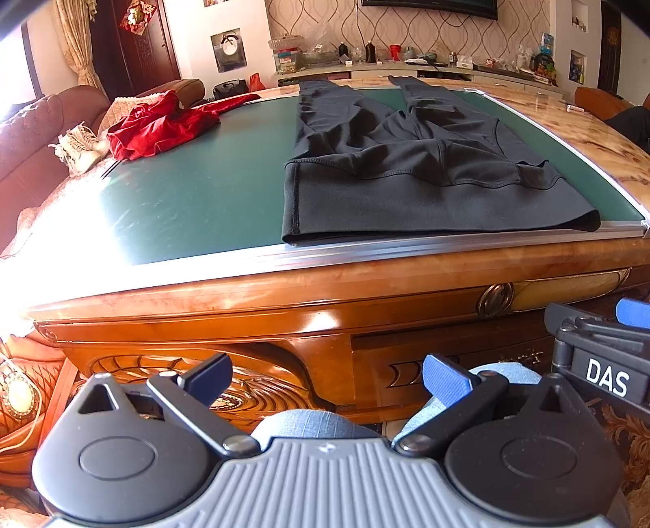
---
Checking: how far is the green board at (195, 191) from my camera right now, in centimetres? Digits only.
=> 31.0
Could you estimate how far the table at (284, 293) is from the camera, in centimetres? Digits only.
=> 22.7
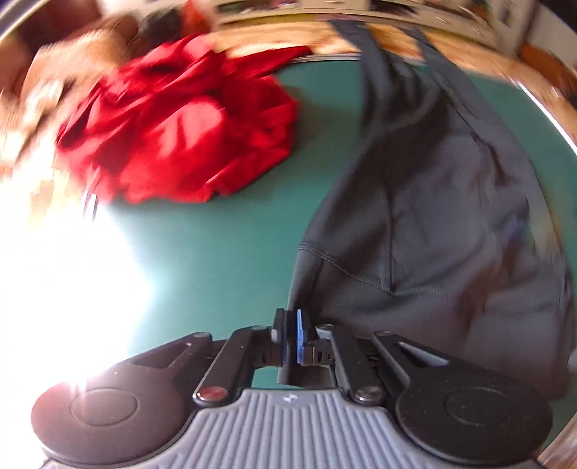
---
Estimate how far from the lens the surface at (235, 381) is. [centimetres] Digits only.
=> 6.4
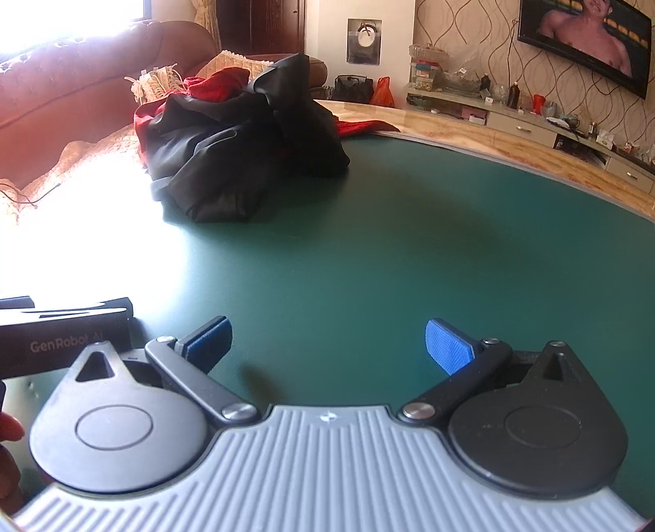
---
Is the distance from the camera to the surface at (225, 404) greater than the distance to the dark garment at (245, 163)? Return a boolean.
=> False
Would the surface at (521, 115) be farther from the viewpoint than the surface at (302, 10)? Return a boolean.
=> False
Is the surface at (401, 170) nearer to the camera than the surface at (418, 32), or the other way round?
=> surface at (401, 170)
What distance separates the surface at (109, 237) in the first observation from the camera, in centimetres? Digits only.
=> 27.8
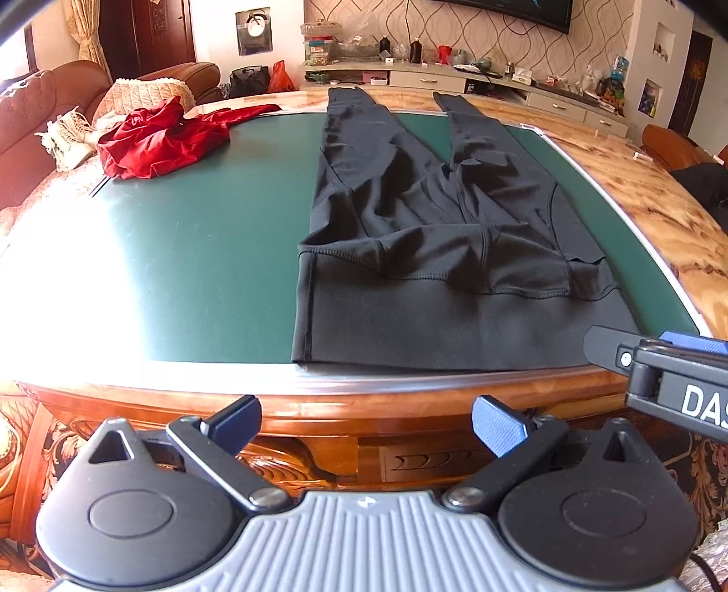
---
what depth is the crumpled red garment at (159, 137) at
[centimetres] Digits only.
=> 38.9
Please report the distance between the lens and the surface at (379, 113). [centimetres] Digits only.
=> 54.0
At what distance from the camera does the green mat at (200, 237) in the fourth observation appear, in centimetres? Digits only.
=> 30.8
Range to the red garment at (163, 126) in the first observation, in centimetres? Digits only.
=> 43.3
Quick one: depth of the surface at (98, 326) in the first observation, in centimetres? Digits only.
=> 25.7
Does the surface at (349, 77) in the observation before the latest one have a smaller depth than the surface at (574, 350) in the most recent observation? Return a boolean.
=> False
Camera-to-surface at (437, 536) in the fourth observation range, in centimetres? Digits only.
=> 5.0
